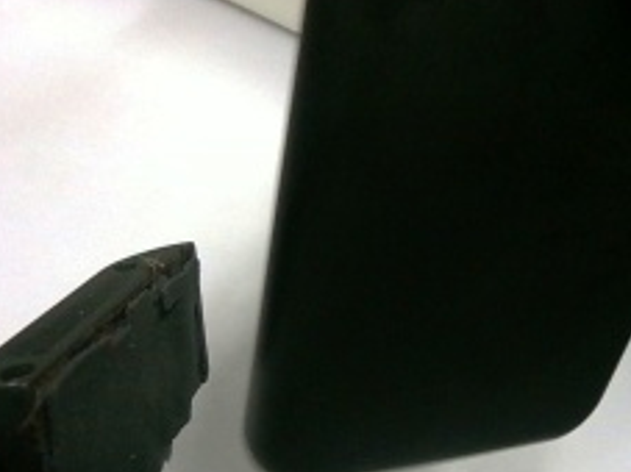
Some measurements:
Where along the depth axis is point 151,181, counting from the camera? 27.3 centimeters or so.
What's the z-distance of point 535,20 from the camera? Estimated at 6.4 centimeters.
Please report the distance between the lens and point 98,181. Roughly 27.3 centimeters from the viewpoint.
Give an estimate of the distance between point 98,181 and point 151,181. It comes to 2.1 centimeters.
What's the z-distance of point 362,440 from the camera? That's 9.4 centimeters.
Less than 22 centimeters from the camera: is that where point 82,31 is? Nope.
